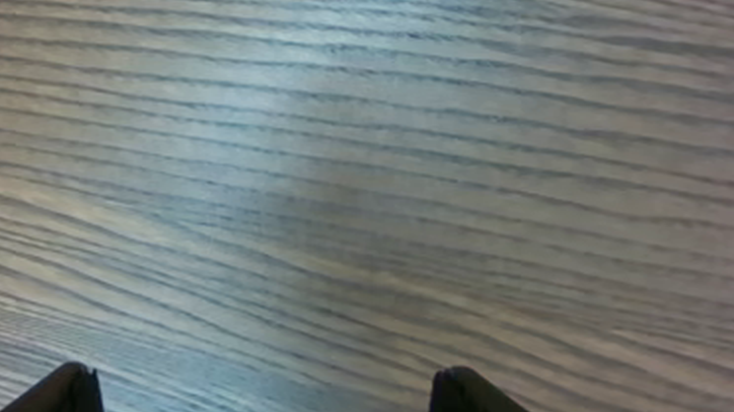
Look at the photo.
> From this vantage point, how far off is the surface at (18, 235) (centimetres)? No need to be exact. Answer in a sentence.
The surface at (18, 235) lies at roughly 26 centimetres from the camera.
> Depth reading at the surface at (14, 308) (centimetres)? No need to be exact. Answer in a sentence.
As far as I can tell, the surface at (14, 308) is 26 centimetres from the camera.
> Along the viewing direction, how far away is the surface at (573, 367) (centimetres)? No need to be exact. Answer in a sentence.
The surface at (573, 367) sits 28 centimetres from the camera.
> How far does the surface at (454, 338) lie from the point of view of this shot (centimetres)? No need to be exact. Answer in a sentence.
The estimated depth of the surface at (454, 338) from the camera is 27 centimetres.
